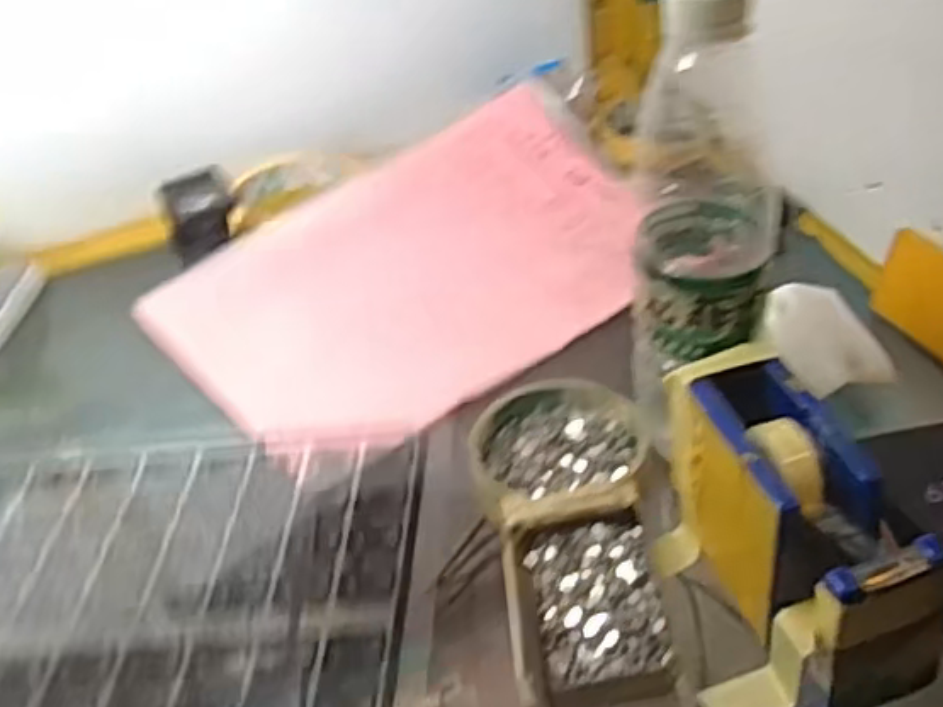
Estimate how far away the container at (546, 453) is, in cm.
50.8
